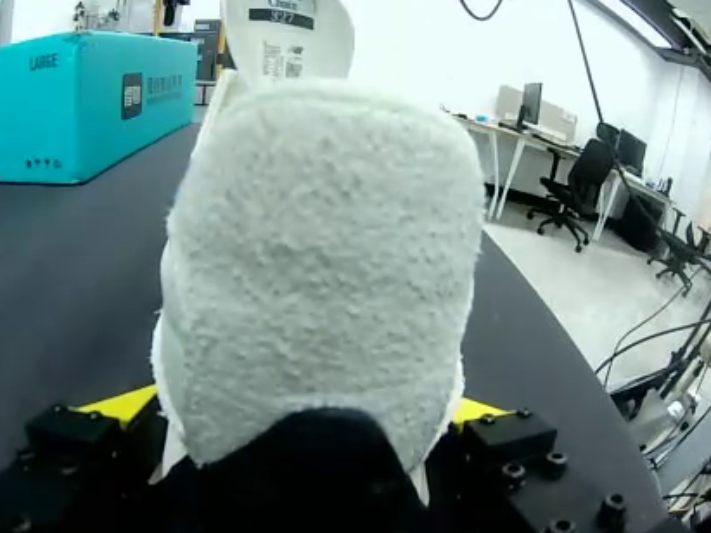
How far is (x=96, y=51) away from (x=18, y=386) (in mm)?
317

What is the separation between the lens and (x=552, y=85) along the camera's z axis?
299.3 centimetres

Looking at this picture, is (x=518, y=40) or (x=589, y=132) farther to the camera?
(x=589, y=132)

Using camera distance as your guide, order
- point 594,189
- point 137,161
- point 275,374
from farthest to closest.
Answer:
point 594,189 > point 137,161 > point 275,374

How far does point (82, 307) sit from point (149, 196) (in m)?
0.162

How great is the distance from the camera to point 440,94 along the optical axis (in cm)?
296.6

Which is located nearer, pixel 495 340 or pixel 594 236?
pixel 495 340

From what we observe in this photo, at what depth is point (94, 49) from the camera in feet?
0.768

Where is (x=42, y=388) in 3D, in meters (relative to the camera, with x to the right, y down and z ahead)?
(-0.125, 0.052, 0.101)

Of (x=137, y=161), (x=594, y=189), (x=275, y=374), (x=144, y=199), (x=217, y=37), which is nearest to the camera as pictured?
(x=275, y=374)

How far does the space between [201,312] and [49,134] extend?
34.9 cm

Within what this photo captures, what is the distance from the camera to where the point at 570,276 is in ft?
7.459

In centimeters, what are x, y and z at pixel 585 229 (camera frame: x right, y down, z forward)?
(239.6, -35.7, 320.0)

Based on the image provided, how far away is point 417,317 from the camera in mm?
64

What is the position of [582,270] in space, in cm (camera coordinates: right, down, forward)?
(175.7, 4.1, 241.0)

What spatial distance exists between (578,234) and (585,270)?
0.713 metres

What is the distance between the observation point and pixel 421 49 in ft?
8.976

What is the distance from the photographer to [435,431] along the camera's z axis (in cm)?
7.3

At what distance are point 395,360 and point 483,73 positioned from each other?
140.40 inches

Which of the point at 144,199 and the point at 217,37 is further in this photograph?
the point at 217,37

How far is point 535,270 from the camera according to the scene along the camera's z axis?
2211mm

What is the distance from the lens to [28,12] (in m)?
1.593

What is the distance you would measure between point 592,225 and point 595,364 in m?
2.464
